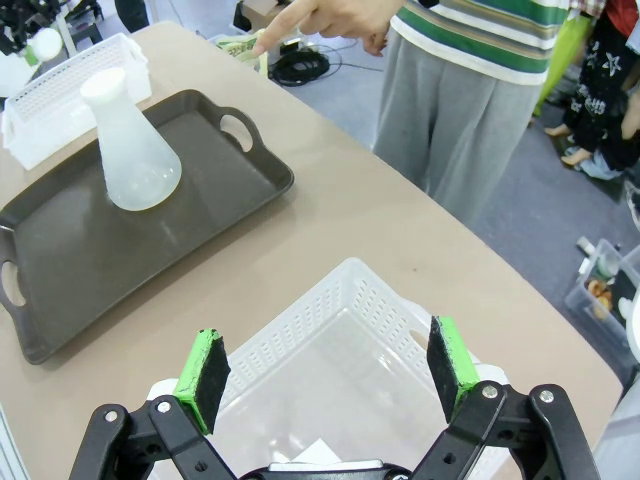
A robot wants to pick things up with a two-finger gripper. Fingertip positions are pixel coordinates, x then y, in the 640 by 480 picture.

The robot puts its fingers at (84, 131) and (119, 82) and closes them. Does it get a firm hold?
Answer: Yes

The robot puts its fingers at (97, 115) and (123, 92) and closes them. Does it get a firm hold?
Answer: No

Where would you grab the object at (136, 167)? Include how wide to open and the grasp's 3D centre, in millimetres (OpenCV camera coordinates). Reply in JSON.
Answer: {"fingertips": [[76, 113], [143, 104]], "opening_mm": 90, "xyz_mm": [-225, -147, 316]}

